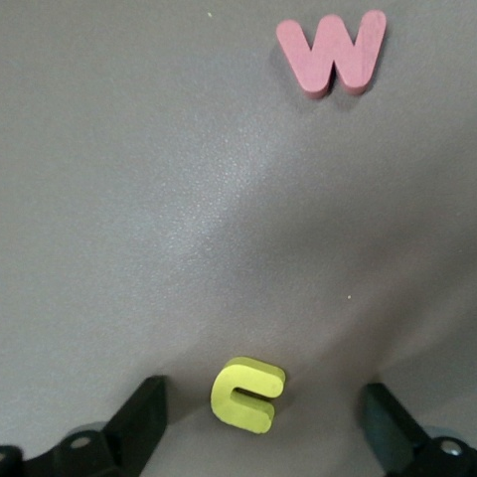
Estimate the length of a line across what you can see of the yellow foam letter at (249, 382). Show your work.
Actual size ≈ 2.5 cm
Edge pixels: (235, 425), (257, 360)
Size in pixels = sqrt((257 - 235)^2 + (425 - 360)^2) = 69 px
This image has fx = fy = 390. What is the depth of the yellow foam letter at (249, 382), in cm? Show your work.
Depth = focal length * actual size / size in pixels = 390 * 2.5 / 69 = 14.1 cm
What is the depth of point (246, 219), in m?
0.14
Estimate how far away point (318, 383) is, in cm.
14.3
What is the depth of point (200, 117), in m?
0.14
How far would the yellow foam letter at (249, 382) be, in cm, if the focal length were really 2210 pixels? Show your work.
Depth = focal length * actual size / size in pixels = 2210 * 2.5 / 69 = 80.1 cm
